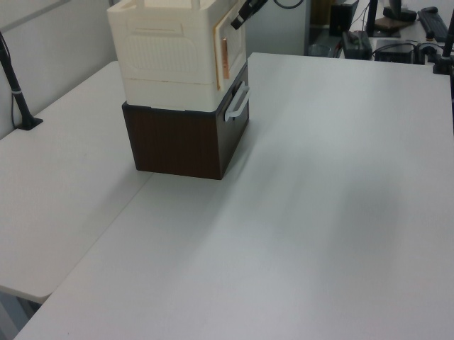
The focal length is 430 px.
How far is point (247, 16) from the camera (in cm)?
104.8
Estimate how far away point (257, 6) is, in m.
1.044
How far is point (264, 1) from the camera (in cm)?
103.8
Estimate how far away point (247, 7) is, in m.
1.021
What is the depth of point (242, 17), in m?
1.078
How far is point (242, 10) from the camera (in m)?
1.040
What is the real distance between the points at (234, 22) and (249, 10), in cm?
7.5
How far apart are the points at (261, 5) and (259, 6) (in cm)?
0.5
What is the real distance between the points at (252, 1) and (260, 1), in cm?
1.9
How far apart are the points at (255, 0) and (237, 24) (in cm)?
9.2
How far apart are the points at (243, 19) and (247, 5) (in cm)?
6.7
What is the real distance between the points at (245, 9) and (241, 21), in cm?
5.4
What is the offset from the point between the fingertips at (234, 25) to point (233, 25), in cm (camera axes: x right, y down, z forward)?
-0.4, 0.1, -0.7
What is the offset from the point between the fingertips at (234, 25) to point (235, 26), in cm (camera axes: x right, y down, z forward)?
0.2, 0.6, -1.2
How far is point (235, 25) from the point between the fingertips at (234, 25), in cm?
1.6
